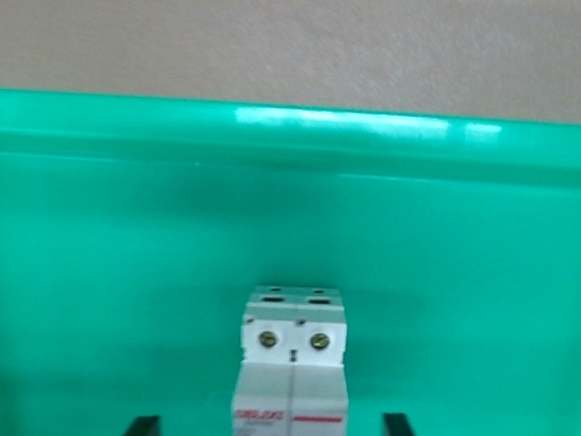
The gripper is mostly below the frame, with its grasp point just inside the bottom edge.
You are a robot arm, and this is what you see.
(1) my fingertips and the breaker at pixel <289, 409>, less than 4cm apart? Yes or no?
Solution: yes
